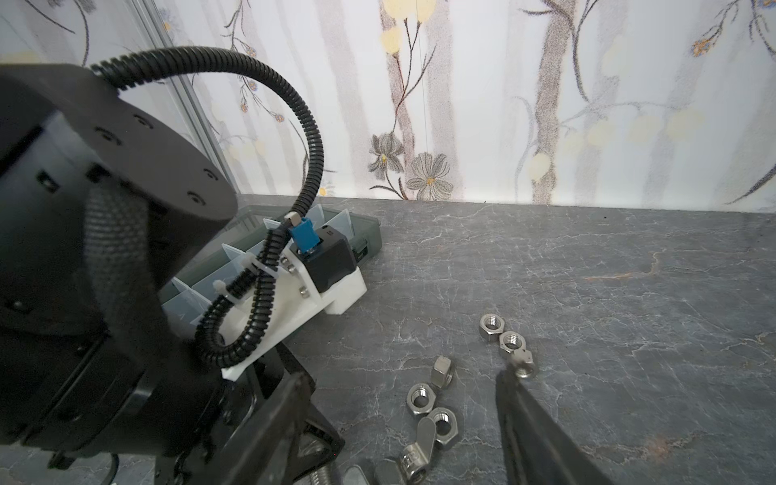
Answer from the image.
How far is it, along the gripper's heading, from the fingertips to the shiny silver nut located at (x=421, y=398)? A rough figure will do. That'd be 10 centimetres.
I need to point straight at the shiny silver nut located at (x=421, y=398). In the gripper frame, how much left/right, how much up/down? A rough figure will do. Move the gripper 2 centimetres to the right and 14 centimetres down.
